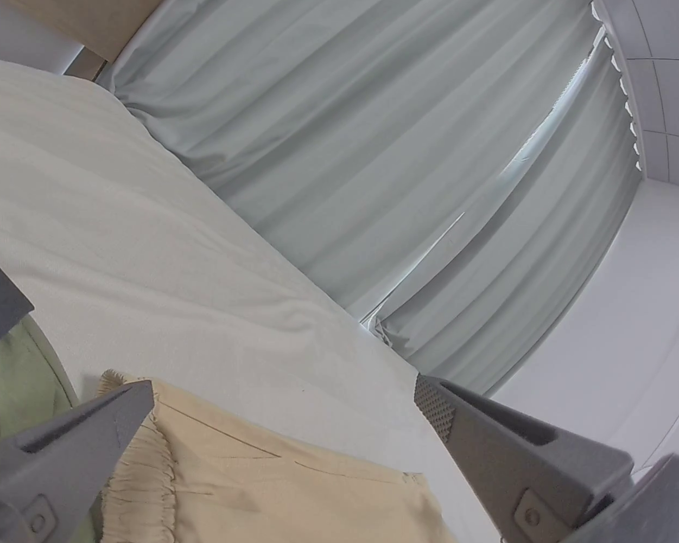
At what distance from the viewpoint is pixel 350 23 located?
0.772 m

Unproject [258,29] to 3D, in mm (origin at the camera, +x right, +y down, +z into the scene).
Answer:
(-227, -788, 687)

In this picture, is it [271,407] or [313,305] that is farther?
[313,305]

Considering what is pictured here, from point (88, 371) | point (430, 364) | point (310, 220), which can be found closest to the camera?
point (88, 371)

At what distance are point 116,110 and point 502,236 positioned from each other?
165.9 centimetres

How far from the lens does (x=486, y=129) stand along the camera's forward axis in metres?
1.105

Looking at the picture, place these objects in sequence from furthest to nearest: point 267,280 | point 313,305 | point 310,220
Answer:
point 310,220 → point 313,305 → point 267,280

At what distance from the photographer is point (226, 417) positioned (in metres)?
0.198

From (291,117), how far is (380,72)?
0.379m

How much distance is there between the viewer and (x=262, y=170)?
2.989 feet

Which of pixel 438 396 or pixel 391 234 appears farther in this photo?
pixel 391 234

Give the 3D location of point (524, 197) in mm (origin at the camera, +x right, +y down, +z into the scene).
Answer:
(939, -344, 1289)

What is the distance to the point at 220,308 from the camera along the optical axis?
1.136 ft

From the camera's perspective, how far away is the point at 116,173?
0.331 metres

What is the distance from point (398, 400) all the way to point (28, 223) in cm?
85.7

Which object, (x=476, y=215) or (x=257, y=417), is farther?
(x=476, y=215)

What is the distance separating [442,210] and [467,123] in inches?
15.22

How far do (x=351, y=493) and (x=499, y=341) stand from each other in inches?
69.23

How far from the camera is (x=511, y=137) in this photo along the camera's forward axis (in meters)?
1.164

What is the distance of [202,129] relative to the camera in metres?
0.775

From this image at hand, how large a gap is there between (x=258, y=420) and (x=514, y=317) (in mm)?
1840

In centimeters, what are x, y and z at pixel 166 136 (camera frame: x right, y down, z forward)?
(-54.6, -43.8, 72.9)

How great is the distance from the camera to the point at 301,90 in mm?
811
